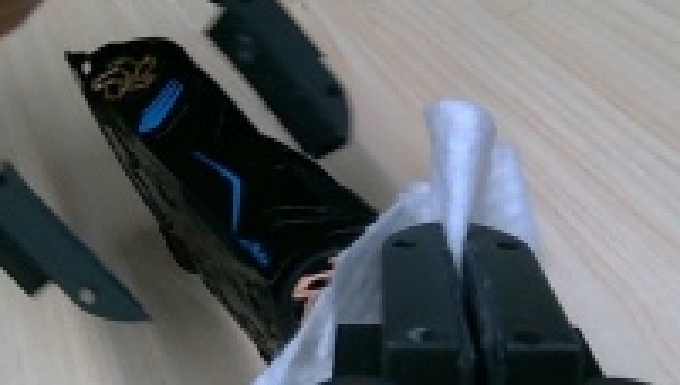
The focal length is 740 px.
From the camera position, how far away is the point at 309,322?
0.379 ft

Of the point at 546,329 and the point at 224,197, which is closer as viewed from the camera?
the point at 546,329

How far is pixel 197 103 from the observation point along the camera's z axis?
173 millimetres

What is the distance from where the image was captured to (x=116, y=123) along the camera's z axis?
17.8cm

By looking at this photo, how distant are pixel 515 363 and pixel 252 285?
72mm

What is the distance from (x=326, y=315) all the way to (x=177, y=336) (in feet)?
0.339

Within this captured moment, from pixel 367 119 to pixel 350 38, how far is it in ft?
0.172

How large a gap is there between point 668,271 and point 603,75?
8.7cm

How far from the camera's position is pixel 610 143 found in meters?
0.229

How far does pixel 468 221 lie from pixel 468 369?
0.042 metres

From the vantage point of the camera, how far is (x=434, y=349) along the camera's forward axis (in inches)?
2.89

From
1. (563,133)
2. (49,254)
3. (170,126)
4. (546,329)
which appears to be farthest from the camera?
(563,133)

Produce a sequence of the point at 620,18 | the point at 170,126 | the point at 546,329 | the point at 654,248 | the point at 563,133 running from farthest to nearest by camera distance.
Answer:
the point at 620,18 > the point at 563,133 > the point at 654,248 > the point at 170,126 > the point at 546,329

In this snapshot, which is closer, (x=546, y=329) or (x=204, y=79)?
(x=546, y=329)

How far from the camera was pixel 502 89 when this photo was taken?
0.843 ft

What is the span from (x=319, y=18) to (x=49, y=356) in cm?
17.3

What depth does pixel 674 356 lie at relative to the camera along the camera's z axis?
0.174 meters

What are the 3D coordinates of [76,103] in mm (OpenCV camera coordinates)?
(-102, -35, 294)

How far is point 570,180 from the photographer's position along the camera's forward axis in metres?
0.220

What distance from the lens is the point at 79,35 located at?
330 mm

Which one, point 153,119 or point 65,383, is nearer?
point 153,119

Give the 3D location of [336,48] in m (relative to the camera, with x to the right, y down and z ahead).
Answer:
(-0.001, -0.056, 0.292)

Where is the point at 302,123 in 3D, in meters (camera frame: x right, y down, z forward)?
(-0.008, -0.016, 0.173)
